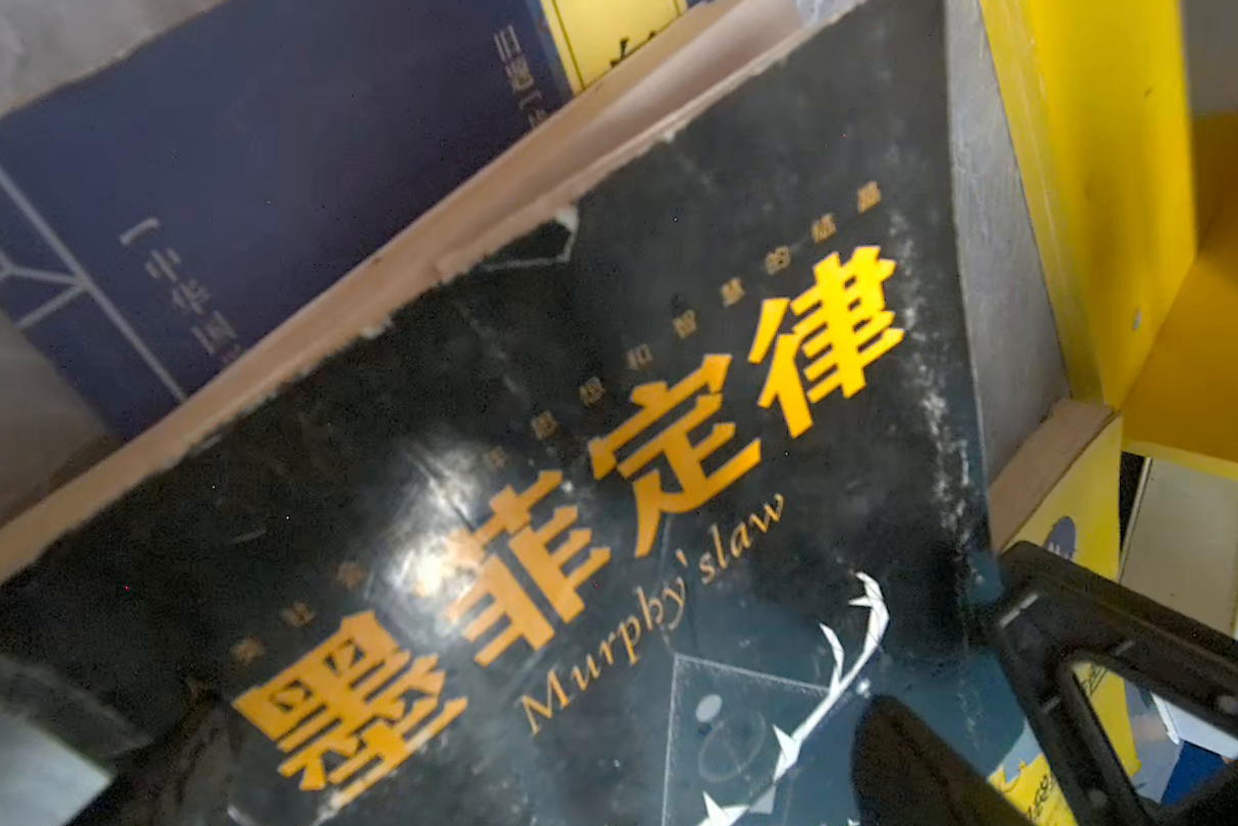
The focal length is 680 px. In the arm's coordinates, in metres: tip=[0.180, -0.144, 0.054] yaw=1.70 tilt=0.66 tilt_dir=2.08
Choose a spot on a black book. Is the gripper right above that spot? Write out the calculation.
Black book: at (554, 536)
Going straight down, the gripper lands at: (478, 676)
Gap right in the picture ≈ 0.011 m
Gap up in the picture ≈ 0.022 m
Picture right, in the arm's axes = (cos(yaw), sin(yaw)) = (cos(1.70), sin(1.70)) = (-0.129, 0.992)
Picture up, in the arm's axes = (-sin(yaw), cos(yaw)) = (-0.992, -0.129)
Move = gap right × picture right + gap up × picture up = 0.011 × (-0.129, 0.992) + 0.022 × (-0.992, -0.129) = (-0.023, 0.008) m
New position = tip + move = (0.180, -0.144) + (-0.023, 0.008) = (0.157, -0.136) m
Distance to move = √((-0.023)² + 0.008²) = 0.024 m
Lined up (within 0.02 m)? 0.024 ≥ 0.02, so no
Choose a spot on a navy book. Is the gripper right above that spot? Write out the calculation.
Navy book: at (154, 210)
Going straight down, the gripper lands at: (478, 676)
Gap right in the picture ≈ -0.033 m
Gap up in the picture ≈ 0.067 m
Picture right, in the arm's axes = (cos(yaw), sin(yaw)) = (cos(1.70), sin(1.70)) = (-0.129, 0.992)
Picture up, in the arm's axes = (-sin(yaw), cos(yaw)) = (-0.992, -0.129)
Move = gap right × picture right + gap up × picture up = -0.033 × (-0.129, 0.992) + 0.067 × (-0.992, -0.129) = (-0.062, -0.041) m
New position = tip + move = (0.180, -0.144) + (-0.062, -0.041) = (0.118, -0.185) m
Distance to move = √((-0.062)² + (-0.041)²) = 0.074 m
Lined up (within 0.02 m)? 0.074 ≥ 0.02, so no
